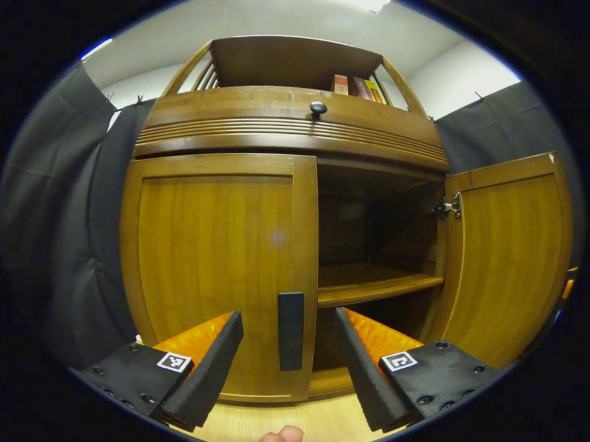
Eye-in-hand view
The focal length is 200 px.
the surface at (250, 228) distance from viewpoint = 9.6 in
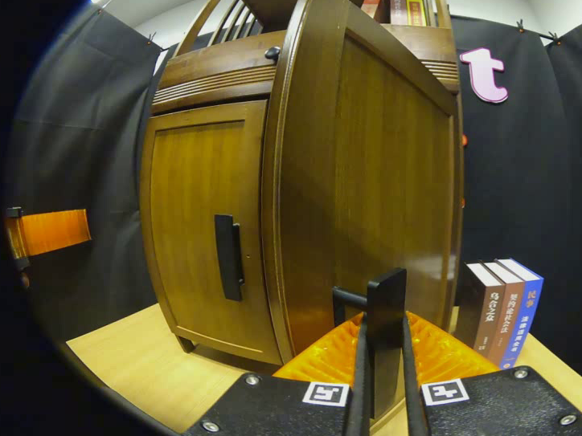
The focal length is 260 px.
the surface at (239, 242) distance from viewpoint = 12.7 in
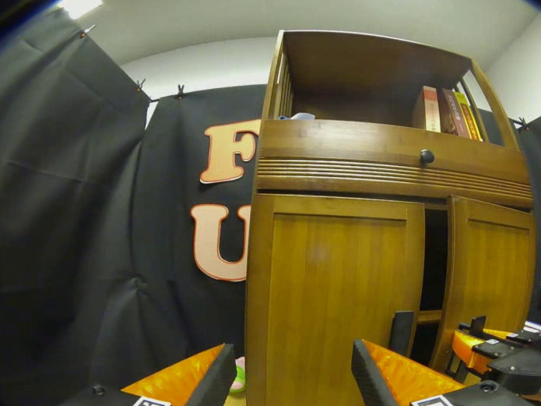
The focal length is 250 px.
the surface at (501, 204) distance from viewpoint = 12.8 in
